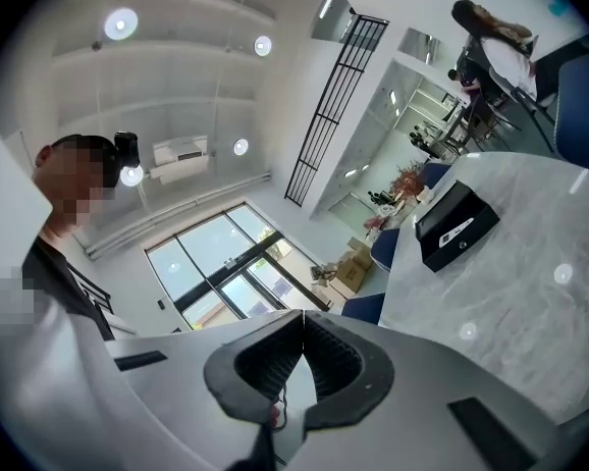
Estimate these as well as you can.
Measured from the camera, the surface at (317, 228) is 4.837 m away.
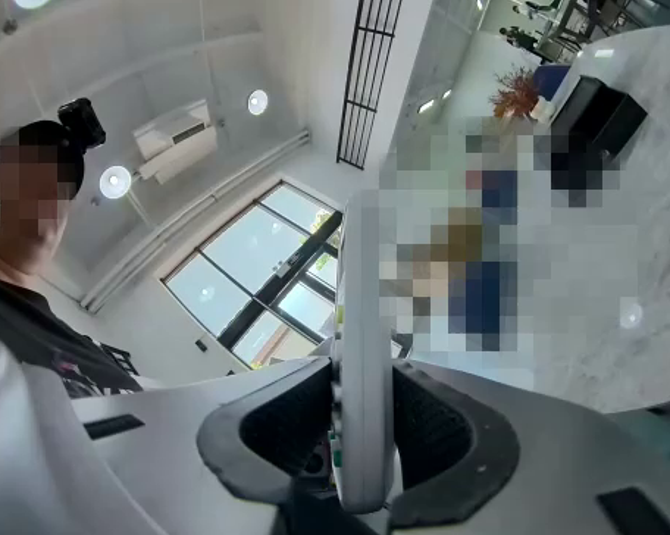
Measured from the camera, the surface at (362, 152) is 4.599 m away.
